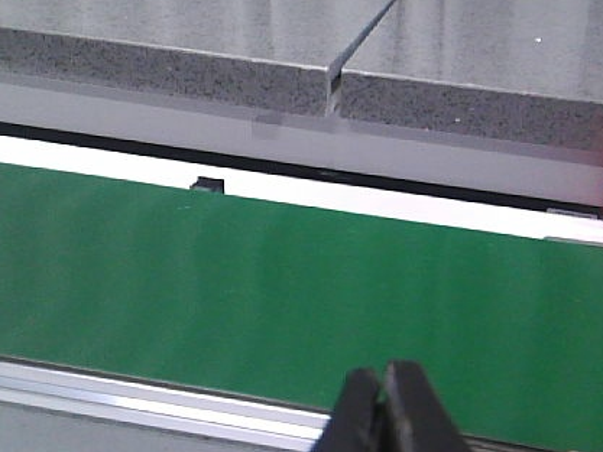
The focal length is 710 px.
**Question:** Please report the left/right offset of the green conveyor belt at (557, 345) from the gripper.
**Answer:** Right: 2.8 inches.

**Question:** Quick check: fingertips to the green conveyor belt at (557, 345), along the approach axis, how far?
**Answer:** 6.5 inches.

